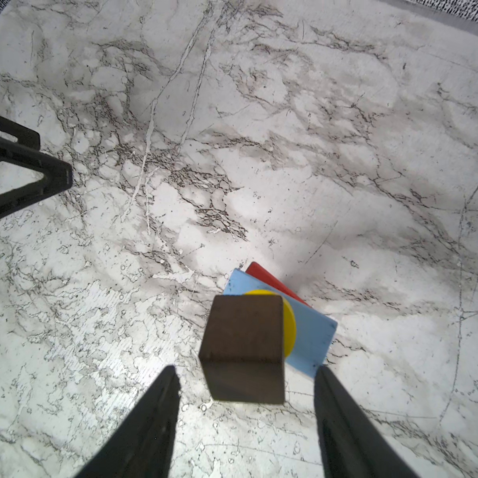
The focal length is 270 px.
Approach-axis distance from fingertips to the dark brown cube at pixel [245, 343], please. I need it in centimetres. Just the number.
0.6
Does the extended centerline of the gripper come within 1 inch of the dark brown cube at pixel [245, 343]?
Yes.
